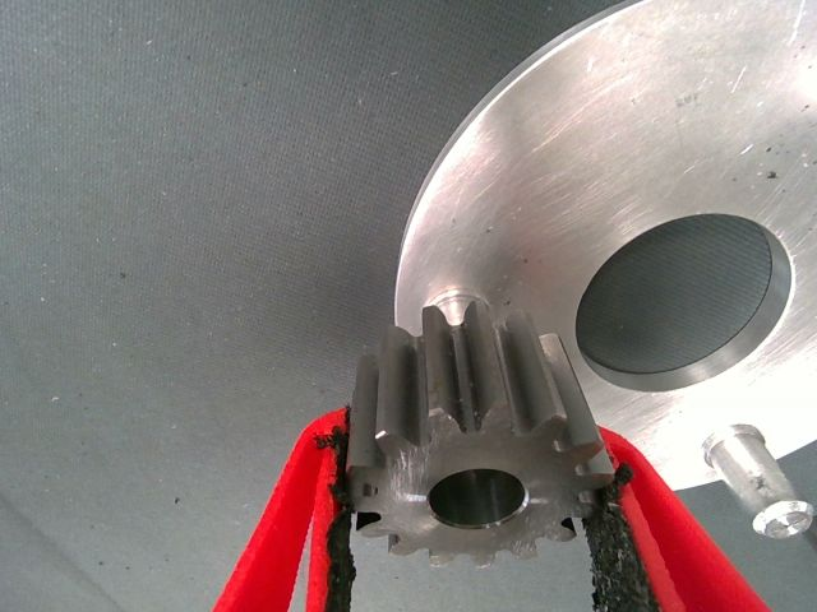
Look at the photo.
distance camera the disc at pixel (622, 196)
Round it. 10 cm
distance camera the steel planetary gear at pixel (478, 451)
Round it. 7 cm
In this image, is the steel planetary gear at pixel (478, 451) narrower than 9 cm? Yep
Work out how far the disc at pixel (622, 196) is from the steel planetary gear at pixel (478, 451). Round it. 6 cm
